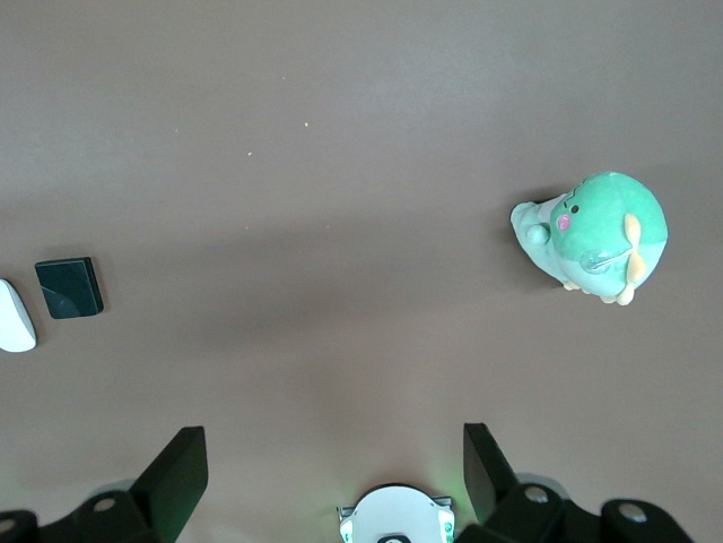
the phone depth from viewpoint = 60.4 centimetres
width of the phone = 7.8 centimetres
camera depth of the mouse = 62.2 centimetres
